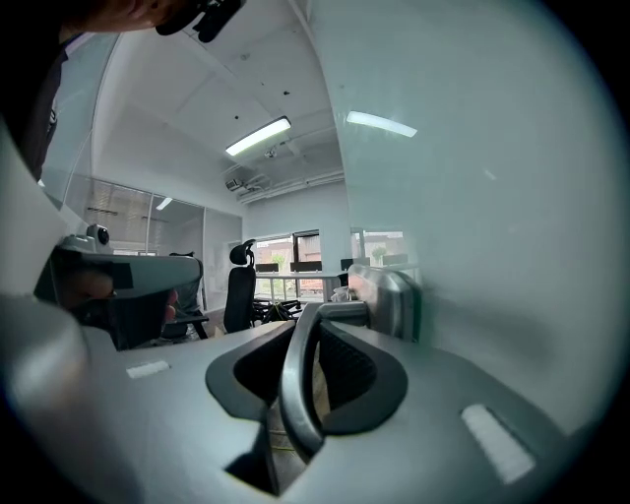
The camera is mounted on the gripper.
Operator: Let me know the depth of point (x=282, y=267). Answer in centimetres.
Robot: Roughly 413.6 cm.
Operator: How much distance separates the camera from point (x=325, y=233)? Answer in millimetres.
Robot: Estimated at 3486 mm.
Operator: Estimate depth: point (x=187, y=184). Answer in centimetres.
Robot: 257.2 cm.
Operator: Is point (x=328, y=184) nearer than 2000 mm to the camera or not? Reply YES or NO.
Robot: NO
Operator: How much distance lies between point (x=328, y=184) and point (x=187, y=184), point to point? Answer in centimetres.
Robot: Estimated: 328.3 cm.
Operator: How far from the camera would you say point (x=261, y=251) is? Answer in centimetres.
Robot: Somewhere near 443.3 cm.
